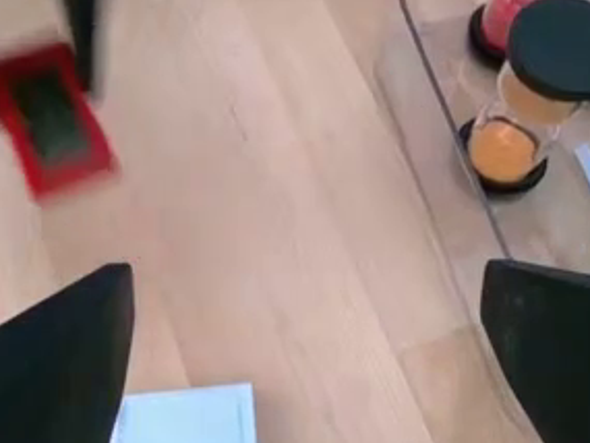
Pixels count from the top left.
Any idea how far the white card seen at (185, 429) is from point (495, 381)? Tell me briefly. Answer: About 14.1 centimetres.
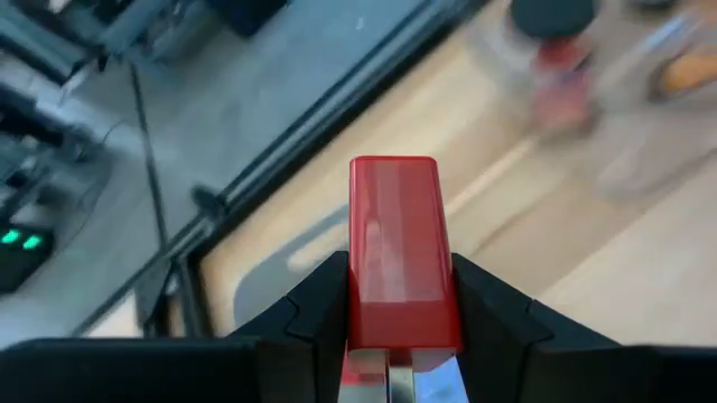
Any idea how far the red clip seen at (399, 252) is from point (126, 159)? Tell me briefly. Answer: About 310.9 centimetres.
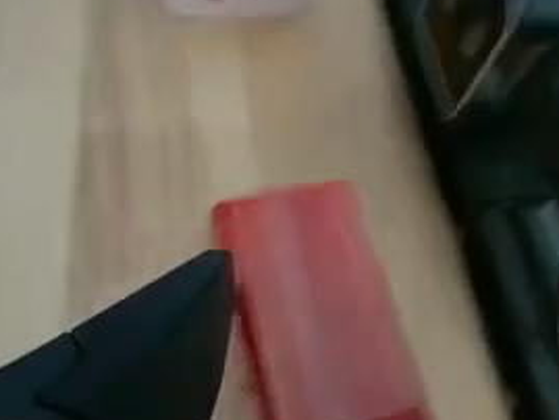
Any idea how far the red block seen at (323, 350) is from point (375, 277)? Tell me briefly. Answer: About 1.7 centimetres.
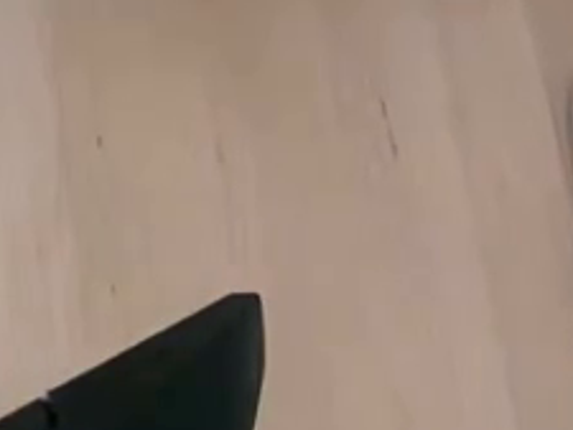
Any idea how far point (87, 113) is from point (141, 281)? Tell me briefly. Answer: About 5.8 centimetres.
